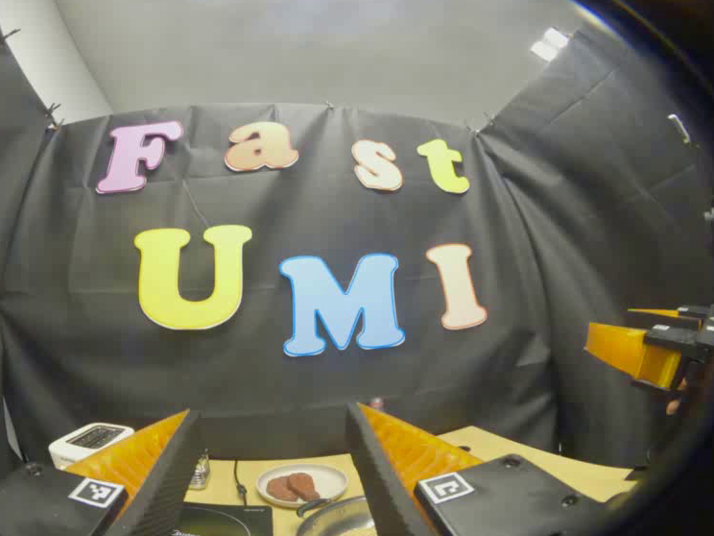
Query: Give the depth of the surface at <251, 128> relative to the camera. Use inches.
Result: Maybe 40.9 inches.
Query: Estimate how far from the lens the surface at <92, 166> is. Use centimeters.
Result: 75.8 centimeters or so.
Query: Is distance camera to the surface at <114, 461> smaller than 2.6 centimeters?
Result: no
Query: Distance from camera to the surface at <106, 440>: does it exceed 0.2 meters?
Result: yes
